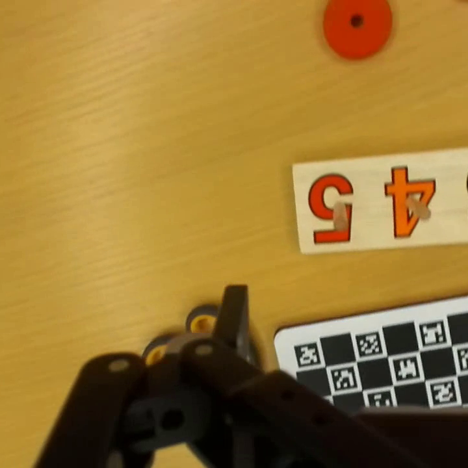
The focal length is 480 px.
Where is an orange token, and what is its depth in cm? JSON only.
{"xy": [355, 18], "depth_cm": 26.1}
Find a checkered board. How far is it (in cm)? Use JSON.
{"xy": [413, 355], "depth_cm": 30.0}
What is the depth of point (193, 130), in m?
0.29
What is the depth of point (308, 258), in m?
0.30
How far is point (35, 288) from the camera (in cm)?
32.3
